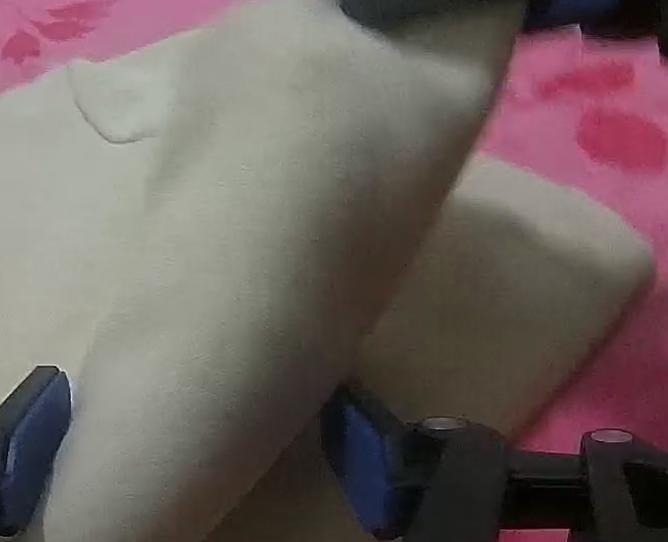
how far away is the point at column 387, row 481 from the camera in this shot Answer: around 10.0 centimetres
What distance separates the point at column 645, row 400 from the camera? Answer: around 19.4 centimetres
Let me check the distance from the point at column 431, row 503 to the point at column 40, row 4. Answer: around 70.1 centimetres
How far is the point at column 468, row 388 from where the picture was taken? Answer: around 17.7 centimetres
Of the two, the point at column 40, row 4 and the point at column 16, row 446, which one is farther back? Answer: the point at column 40, row 4
